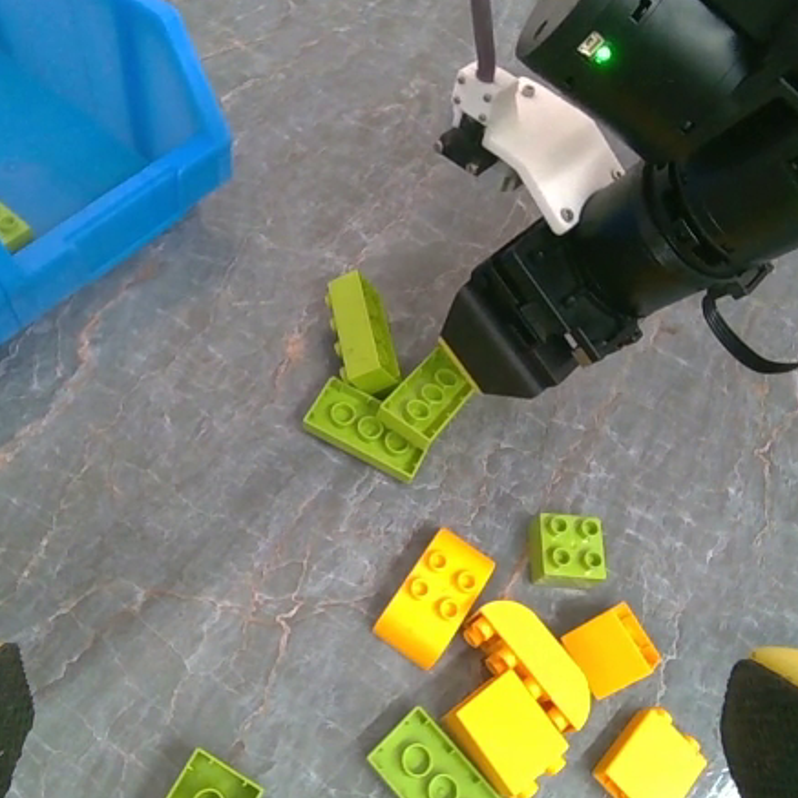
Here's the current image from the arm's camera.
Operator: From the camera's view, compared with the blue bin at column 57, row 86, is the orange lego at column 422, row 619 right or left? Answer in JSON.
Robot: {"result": "right"}
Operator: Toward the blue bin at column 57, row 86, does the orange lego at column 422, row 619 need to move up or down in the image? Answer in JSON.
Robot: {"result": "up"}
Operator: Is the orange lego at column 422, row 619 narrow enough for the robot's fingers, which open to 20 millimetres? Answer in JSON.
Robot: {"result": false}
